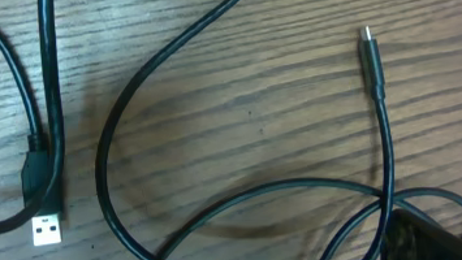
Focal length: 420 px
The slim plug located at 370,55 lies ahead of the gripper tips, along the gripper axis, by twelve centimetres.
Measured at the fingertips, my distance to the flat plug located at 43,228 is eleven centimetres.
The side-to-side move that centers the gripper on the slim plug located at 370,55 is nine centimetres right.
